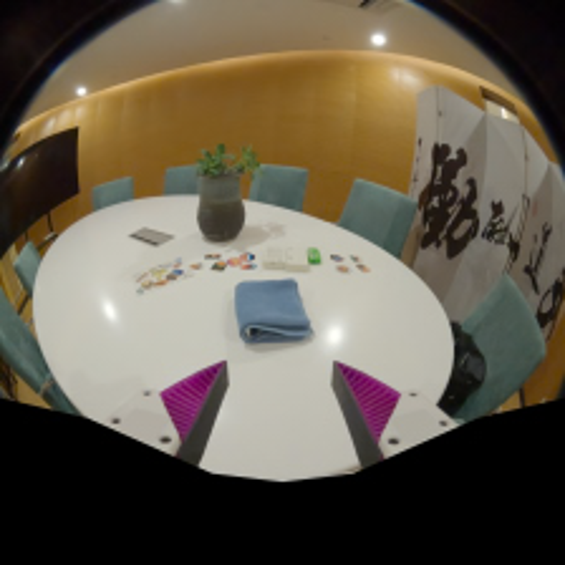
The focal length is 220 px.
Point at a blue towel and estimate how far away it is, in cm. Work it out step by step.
Position in the image: (266, 311)
Endpoints: (235, 311), (303, 311)
Size in the image = 303 - 235 = 68 px
Physical size ~ 16.2 cm
Depth = focal length * physical size / size in the image = 220 * 16.2 / 68 = 52.4 cm
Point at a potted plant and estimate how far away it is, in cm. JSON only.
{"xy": [220, 210], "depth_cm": 79.4}
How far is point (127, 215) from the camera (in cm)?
124.5
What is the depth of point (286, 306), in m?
0.539
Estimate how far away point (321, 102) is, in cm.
205.3
